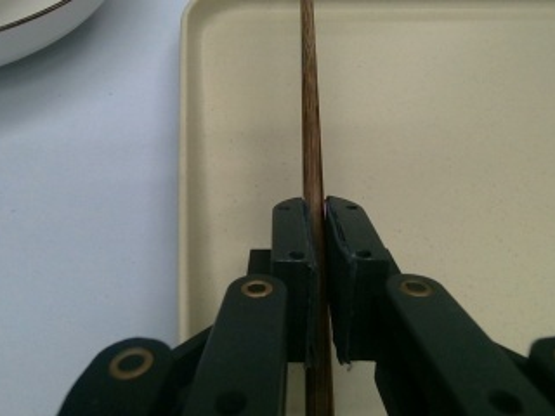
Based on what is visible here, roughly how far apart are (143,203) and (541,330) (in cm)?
13.6

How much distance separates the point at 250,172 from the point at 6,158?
0.091 meters

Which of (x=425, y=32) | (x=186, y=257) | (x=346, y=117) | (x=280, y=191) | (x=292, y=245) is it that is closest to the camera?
(x=292, y=245)

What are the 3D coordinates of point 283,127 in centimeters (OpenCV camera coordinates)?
(0.3, -3.3, 15.3)

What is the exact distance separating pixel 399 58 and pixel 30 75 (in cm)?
17.0

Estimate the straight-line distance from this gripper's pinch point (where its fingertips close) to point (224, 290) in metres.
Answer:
0.031

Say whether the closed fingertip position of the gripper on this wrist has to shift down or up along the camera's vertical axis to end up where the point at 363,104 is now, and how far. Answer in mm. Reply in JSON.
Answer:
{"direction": "up", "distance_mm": 52}

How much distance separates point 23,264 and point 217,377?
0.097m

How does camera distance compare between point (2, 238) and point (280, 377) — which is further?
point (2, 238)

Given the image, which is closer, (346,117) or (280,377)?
(280,377)

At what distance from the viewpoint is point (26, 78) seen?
161 millimetres

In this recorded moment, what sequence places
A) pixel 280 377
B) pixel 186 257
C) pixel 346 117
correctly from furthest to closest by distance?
pixel 346 117
pixel 186 257
pixel 280 377

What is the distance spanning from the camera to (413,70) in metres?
0.180

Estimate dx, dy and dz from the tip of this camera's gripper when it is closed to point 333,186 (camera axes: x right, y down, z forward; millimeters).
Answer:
(12, -15, 25)

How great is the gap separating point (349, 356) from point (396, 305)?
0.020 meters

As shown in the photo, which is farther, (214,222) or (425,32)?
(425,32)

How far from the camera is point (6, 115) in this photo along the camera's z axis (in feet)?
0.489

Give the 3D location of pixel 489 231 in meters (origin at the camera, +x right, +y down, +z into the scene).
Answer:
(0.076, 0.008, 0.134)

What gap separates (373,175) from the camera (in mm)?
143

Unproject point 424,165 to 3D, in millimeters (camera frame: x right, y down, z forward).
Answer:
(58, -17, 148)

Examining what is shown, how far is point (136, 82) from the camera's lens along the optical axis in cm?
16.4

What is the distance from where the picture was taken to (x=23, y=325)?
10.6cm

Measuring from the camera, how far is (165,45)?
0.589ft

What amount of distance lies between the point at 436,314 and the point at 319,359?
0.030 meters

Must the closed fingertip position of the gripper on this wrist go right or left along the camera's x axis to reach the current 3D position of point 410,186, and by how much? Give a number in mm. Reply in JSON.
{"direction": "right", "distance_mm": 41}

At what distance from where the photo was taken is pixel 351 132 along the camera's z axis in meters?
0.154

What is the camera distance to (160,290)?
0.115m
